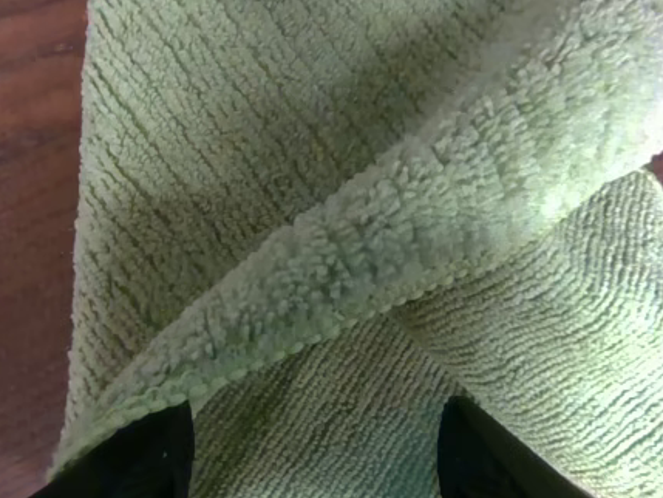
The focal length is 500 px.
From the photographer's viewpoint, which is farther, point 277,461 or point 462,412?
point 277,461

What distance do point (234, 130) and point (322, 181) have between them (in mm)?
23

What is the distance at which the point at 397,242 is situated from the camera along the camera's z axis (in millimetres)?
98

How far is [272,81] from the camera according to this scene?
0.381 feet

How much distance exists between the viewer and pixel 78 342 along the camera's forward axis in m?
0.107

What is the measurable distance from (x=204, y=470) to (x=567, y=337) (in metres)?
0.081

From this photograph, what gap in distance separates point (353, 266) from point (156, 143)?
0.054 m

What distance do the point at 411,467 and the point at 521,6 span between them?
109mm

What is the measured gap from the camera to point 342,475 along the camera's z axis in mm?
109

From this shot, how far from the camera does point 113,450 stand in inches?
2.70

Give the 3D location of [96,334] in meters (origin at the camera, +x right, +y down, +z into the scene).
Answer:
(-0.051, 0.019, 0.107)

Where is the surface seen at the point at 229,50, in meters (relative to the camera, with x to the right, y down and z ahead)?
(-0.024, -0.047, 0.116)

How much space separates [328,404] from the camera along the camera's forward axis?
11.1cm

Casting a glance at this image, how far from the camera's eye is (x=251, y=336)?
0.304ft

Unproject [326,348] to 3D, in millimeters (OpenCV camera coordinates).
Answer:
(-1, 22, 113)

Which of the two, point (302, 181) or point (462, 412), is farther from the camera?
point (302, 181)

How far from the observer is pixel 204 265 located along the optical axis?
4.35 inches

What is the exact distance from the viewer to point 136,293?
108 millimetres

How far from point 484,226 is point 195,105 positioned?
0.069m

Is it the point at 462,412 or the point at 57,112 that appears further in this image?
the point at 57,112

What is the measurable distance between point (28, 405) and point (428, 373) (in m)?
0.093
